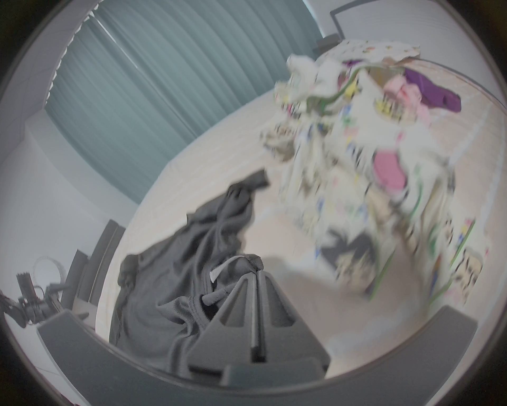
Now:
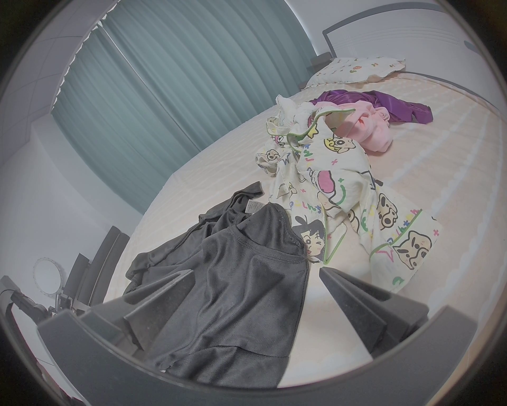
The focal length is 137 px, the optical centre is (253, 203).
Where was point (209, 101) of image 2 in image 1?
[206, 84]
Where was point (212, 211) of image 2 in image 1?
[201, 210]
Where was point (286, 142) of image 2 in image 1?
[304, 111]
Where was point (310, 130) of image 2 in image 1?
[346, 88]
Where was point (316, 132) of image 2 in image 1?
[358, 90]
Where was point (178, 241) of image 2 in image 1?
[164, 245]
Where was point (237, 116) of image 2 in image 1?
[237, 99]
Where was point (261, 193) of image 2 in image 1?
[266, 184]
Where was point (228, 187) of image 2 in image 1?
[225, 176]
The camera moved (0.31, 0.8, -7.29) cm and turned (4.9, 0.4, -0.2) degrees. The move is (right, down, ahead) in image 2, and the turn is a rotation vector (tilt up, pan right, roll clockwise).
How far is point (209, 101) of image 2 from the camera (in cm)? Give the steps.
Same point in image 1: (206, 84)
Lens distortion: too large to triangulate
Depth ≈ 116.8 cm
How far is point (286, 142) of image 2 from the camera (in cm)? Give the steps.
Same point in image 1: (304, 111)
Lens distortion: too large to triangulate
Depth ≈ 22.9 cm
